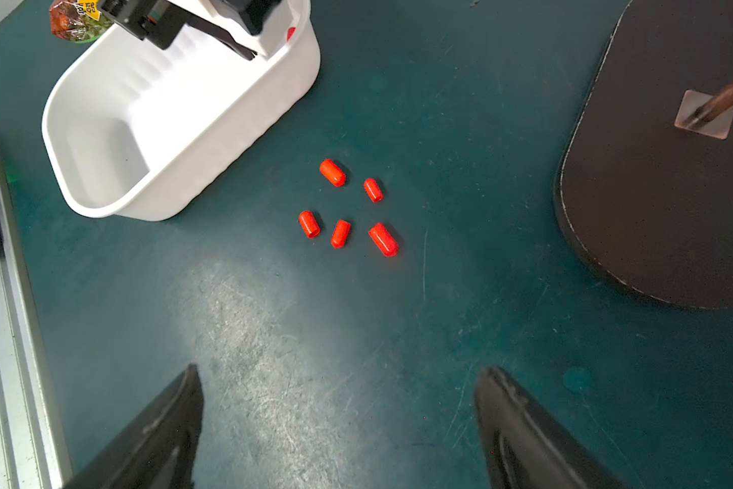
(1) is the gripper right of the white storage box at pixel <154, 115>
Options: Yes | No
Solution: Yes
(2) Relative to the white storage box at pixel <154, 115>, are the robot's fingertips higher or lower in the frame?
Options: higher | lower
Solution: lower
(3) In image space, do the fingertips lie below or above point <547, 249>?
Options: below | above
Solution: below
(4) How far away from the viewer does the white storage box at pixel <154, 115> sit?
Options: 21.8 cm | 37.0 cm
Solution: 37.0 cm
